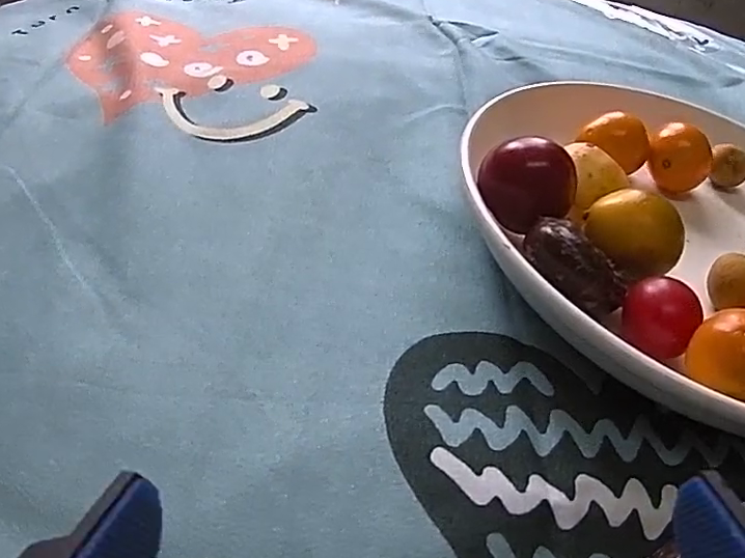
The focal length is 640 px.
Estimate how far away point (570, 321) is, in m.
0.193
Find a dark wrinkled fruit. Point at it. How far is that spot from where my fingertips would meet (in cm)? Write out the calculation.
Where the fingertips would meet: at (414, 460), depth ~ 13.1 cm
Dark wrinkled fruit: at (556, 247), depth ~ 21.3 cm
Ahead = object depth - fingertip depth = 21.3 - 13.1 = 8.2 cm
Right of the fingertips ~ 4.8 cm
Down from the fingertips ~ -5.1 cm
Straight-line distance = sqrt(ahead**2 + right**2 + down**2) = sqrt(8.2**2 + 4.8**2 + (-5.1)**2) = 10.8 cm
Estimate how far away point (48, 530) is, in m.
0.143
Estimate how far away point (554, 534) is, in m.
0.172
